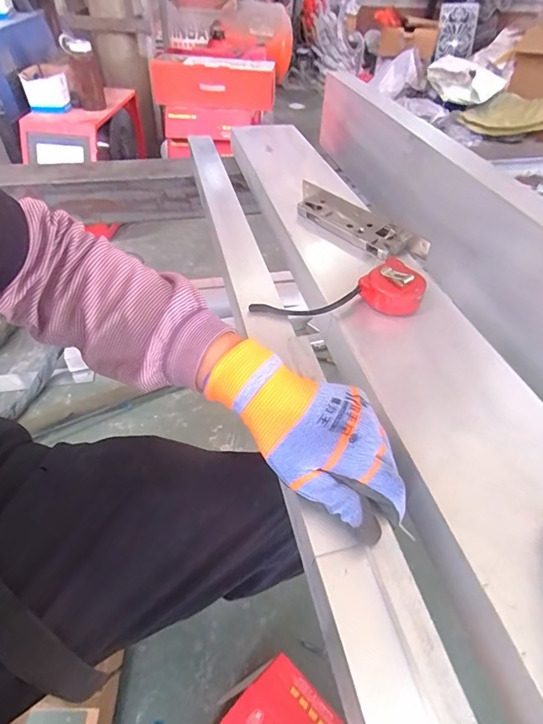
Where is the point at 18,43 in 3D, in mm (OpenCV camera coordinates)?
(-945, -1188, 1507)

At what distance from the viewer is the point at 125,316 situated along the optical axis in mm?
310

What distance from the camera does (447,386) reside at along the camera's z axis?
1.260 ft

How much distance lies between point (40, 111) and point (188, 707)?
1.783m

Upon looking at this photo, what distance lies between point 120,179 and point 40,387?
563mm

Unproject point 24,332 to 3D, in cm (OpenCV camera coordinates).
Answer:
(-72.7, -8.8, 119.1)

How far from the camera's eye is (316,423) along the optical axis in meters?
0.274

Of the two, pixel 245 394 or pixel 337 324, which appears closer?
pixel 245 394

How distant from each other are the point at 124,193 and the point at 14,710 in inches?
33.00

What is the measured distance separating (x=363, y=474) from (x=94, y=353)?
9.07 inches

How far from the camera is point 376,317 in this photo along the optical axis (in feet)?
1.487

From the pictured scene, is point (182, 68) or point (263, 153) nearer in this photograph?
point (263, 153)

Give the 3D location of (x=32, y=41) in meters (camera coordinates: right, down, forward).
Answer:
(-0.951, -1.271, 1.604)

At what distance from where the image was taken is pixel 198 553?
38.4 centimetres

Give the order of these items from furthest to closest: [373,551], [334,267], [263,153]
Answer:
[263,153]
[334,267]
[373,551]

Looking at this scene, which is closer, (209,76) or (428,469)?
(428,469)

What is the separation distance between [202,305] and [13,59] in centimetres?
173.0

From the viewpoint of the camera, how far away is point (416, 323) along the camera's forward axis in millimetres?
448

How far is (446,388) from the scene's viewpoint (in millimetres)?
382

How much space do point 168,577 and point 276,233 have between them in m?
0.489

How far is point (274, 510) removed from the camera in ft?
1.373

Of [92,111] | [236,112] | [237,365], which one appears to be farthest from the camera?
[236,112]

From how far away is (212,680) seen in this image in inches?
25.19
